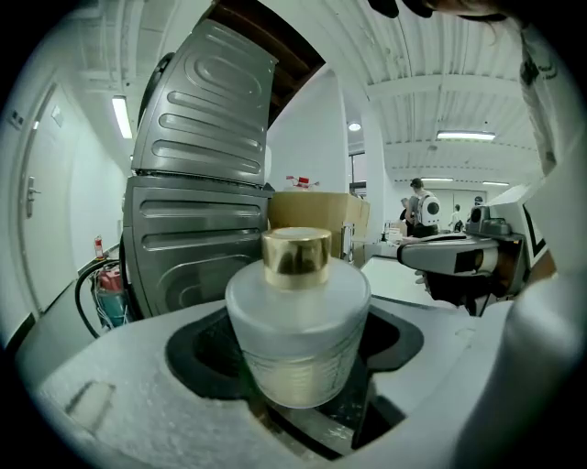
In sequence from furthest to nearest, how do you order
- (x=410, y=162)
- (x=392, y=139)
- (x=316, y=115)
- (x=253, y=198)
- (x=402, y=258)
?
(x=410, y=162) > (x=392, y=139) > (x=316, y=115) > (x=253, y=198) > (x=402, y=258)

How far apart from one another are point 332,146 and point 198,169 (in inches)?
45.36

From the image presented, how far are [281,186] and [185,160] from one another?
128.0 centimetres

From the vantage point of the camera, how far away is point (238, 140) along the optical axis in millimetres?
436

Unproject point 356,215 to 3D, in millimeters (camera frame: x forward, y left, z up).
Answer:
(702, -323, 85)

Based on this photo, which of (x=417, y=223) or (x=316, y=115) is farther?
(x=417, y=223)

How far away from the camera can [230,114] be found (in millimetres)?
386

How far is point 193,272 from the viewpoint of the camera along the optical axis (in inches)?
14.69

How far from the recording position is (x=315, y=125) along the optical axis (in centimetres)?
119.2

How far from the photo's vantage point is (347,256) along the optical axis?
0.55 metres

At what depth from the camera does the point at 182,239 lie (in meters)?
0.34

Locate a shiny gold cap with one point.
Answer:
[296, 255]

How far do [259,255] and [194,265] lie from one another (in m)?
0.26

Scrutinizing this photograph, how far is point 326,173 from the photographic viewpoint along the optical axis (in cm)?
118.0

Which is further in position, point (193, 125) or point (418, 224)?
point (418, 224)

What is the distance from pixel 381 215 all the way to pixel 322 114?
54.23 inches

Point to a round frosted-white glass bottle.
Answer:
(296,321)

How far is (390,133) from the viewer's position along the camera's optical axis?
215.3cm

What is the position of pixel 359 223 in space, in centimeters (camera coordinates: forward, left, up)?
(78.8, -38.6, 5.2)
